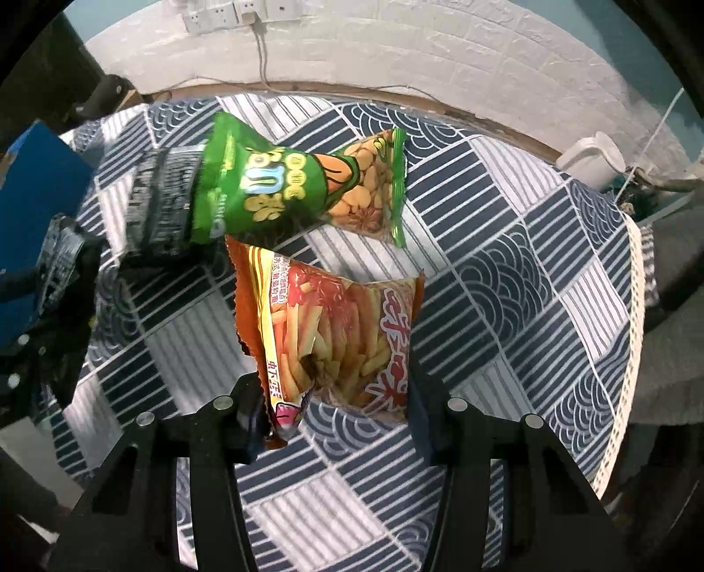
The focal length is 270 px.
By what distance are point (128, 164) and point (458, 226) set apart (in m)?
0.295

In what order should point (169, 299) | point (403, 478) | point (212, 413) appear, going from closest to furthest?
point (212, 413), point (403, 478), point (169, 299)

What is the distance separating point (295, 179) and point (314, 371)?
3.68 inches

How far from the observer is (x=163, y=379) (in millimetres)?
163

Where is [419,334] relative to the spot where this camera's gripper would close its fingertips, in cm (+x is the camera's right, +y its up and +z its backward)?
(5.1, 0.3, -4.6)

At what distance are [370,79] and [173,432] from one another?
0.804 metres

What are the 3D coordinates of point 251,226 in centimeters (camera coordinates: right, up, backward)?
(-5.0, 3.3, -14.5)

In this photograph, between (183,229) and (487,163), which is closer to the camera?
(183,229)

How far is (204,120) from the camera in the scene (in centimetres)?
17.9

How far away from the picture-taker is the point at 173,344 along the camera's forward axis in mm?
169

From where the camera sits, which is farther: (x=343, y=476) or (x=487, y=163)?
(x=487, y=163)

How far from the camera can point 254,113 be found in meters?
0.180

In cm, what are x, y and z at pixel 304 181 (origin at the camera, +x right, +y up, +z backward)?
(-1.8, 5.2, -12.9)

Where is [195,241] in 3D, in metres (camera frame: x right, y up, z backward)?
(-0.086, 0.026, -0.144)

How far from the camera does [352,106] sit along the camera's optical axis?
0.589 feet

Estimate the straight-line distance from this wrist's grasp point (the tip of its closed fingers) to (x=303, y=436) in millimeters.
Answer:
77

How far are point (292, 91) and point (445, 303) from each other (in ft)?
2.576

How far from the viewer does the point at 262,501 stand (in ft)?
0.468

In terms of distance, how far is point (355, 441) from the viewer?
161 millimetres

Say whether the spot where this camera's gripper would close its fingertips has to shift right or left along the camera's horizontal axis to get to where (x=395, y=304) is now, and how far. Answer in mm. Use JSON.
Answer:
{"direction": "right", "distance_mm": 18}

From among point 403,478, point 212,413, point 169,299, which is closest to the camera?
point 212,413

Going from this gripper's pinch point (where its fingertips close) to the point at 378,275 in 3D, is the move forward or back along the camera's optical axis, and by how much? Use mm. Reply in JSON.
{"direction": "forward", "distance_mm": 51}

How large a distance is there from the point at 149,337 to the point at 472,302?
240 millimetres

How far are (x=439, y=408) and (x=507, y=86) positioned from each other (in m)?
0.761

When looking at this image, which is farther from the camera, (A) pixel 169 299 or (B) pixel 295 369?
(A) pixel 169 299

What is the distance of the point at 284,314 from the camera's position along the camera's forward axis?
8.3 cm

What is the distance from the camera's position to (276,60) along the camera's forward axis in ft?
1.806
